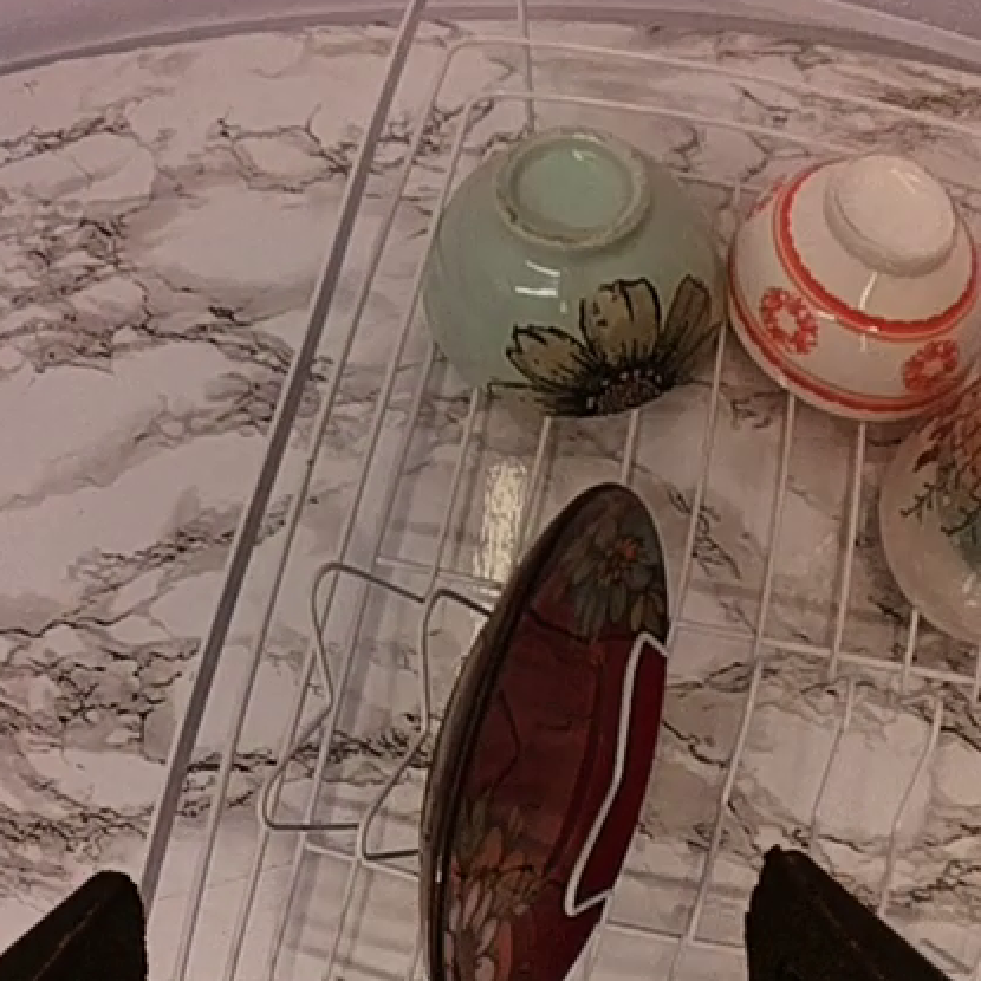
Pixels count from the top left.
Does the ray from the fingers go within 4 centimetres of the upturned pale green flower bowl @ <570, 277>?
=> no
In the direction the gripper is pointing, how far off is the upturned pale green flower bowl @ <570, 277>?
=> approx. 20.1 centimetres
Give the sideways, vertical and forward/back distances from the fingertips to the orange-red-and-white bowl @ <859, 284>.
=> 14.6 centimetres right, 4.9 centimetres up and 19.1 centimetres forward
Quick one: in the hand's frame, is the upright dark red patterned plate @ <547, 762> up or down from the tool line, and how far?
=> 5.7 centimetres down
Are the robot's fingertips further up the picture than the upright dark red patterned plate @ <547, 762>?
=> no
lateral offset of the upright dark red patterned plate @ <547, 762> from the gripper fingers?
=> 2.9 centimetres right
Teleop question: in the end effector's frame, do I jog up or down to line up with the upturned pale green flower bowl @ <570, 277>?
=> up
